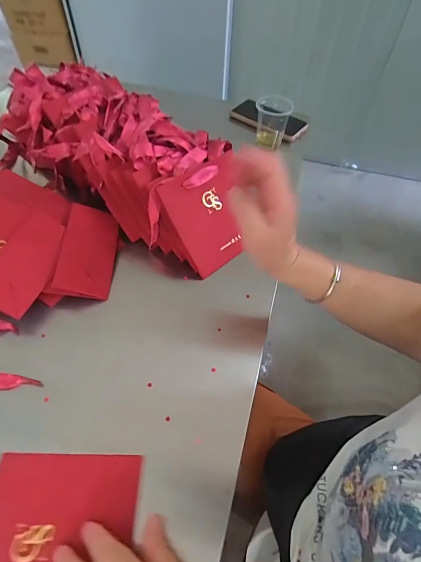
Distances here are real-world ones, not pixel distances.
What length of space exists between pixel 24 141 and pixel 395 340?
0.63 m

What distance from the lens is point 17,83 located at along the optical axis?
58.3 cm

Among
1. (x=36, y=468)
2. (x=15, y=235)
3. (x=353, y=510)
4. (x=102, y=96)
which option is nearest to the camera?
(x=353, y=510)

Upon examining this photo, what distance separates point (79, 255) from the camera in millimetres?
460

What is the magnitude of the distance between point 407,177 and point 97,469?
92.06 inches

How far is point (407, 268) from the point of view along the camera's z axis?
182.1 cm

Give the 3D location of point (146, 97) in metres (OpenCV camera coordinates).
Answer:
(-0.105, -0.297, 0.543)

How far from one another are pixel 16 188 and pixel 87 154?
0.11 meters

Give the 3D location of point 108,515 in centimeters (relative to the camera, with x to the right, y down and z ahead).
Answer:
(-9.3, 21.4, 30.6)

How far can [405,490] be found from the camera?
8.98 inches

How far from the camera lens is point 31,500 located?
31.5 cm

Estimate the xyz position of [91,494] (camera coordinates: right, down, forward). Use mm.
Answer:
(-113, 202, 317)

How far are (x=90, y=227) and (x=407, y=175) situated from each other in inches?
85.73

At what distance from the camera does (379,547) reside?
21.3 cm

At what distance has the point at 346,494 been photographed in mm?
293

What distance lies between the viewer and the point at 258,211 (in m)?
0.32

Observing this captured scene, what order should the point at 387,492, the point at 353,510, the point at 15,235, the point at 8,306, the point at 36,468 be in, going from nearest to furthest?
the point at 387,492
the point at 353,510
the point at 36,468
the point at 8,306
the point at 15,235

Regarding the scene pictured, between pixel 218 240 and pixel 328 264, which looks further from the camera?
pixel 218 240

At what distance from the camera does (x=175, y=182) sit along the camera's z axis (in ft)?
1.47

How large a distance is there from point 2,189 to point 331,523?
0.56 meters

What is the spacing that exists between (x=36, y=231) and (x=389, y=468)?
0.47 m

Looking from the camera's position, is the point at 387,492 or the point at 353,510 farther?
the point at 353,510
